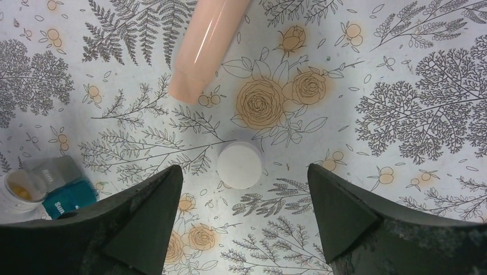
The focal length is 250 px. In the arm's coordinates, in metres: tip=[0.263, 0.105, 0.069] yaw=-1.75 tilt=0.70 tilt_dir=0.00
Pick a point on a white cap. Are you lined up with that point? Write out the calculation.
White cap: pixel (239, 166)
Where the gripper would land if lowered vertically: (256, 148)
Error right in the picture ≈ -0.015 m
Error up in the picture ≈ -0.015 m
Picture right, in the arm's axes = (cos(yaw), sin(yaw)) = (cos(-1.75), sin(-1.75)) = (-0.178, -0.984)
Picture up, in the arm's axes = (-sin(yaw), cos(yaw)) = (0.984, -0.178)
Move = error right × picture right + error up × picture up = -0.015 × (-0.178, -0.984) + (-0.015) × (0.984, -0.178) = (-0.012, 0.017) m
Goal = tip + move = (0.263, 0.105) + (-0.012, 0.017) = (0.251, 0.122) m
Distance to move = √((-0.012)² + 0.017²) = 0.021 m
Lined up (within 0.02 m)? 0.021 ≥ 0.02, so no
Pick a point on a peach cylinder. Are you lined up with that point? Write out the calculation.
Peach cylinder: pixel (219, 14)
Where the gripper would land if lowered vertically: (256, 148)
Error right in the picture ≈ -0.023 m
Error up in the picture ≈ 0.099 m
Picture right, in the arm's axes = (cos(yaw), sin(yaw)) = (cos(-1.75), sin(-1.75)) = (-0.178, -0.984)
Picture up, in the arm's axes = (-sin(yaw), cos(yaw)) = (0.984, -0.178)
Move = error right × picture right + error up × picture up = -0.023 × (-0.178, -0.984) + 0.099 × (0.984, -0.178) = (0.102, 0.005) m
Goal = tip + move = (0.263, 0.105) + (0.102, 0.005) = (0.365, 0.110) m
Distance to move = √(0.102² + 0.005²) = 0.102 m
Lined up (within 0.02 m)? 0.102 ≥ 0.02, so no
